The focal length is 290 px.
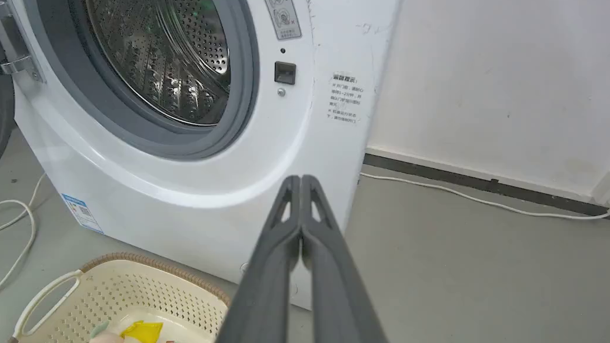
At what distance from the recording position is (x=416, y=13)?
26.38 inches

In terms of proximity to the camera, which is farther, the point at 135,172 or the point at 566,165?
the point at 566,165

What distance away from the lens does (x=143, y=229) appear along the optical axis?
568 millimetres

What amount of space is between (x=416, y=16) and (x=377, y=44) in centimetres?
54.2

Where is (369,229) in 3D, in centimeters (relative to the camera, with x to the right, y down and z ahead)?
(16.5, 15.2, 76.2)

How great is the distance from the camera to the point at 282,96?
315 mm

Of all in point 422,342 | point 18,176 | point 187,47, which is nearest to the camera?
point 187,47

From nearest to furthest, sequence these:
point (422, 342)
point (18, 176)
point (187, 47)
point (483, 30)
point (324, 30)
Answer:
point (324, 30)
point (187, 47)
point (422, 342)
point (483, 30)
point (18, 176)

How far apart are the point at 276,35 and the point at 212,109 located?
24.7 cm

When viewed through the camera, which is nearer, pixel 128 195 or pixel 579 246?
pixel 128 195

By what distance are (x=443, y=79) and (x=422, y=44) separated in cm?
10.6

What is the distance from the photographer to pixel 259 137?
1.181ft

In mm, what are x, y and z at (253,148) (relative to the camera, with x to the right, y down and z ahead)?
(-68, -31, 375)

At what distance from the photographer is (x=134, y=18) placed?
17.01 inches

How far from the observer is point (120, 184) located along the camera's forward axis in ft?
1.609

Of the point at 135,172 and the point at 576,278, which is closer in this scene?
the point at 135,172

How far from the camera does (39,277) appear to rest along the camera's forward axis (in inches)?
23.37

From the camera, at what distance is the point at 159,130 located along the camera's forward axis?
0.469 meters

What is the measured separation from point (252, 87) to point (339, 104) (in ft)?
0.341

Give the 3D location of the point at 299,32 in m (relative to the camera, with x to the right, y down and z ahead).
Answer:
(-0.006, -0.132, 0.269)

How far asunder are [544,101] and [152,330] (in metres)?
0.951

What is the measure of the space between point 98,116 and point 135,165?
0.314ft

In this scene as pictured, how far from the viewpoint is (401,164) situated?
3.013ft
